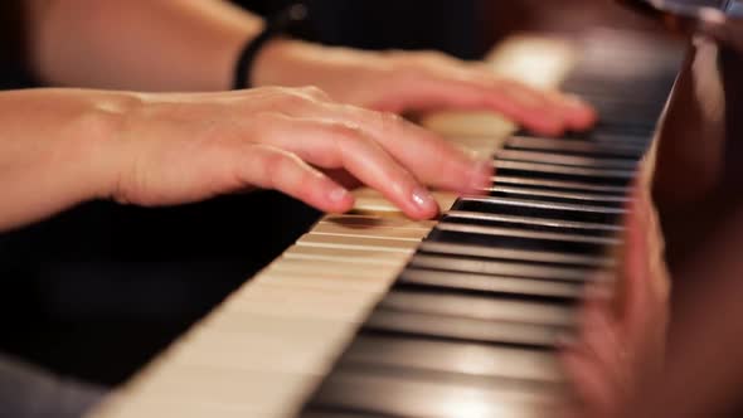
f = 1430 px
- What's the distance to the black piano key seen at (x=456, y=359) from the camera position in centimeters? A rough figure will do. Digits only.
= 61
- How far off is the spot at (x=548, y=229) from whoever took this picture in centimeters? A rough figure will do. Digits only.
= 72
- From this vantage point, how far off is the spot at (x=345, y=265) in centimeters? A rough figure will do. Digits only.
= 69
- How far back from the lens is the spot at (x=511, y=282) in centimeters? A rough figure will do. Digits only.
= 66
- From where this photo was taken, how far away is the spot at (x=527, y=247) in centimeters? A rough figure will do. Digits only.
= 70
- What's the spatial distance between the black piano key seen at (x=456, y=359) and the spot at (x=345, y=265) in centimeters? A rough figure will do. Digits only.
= 10
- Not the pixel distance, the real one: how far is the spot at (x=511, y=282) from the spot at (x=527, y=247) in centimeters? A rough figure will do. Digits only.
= 4
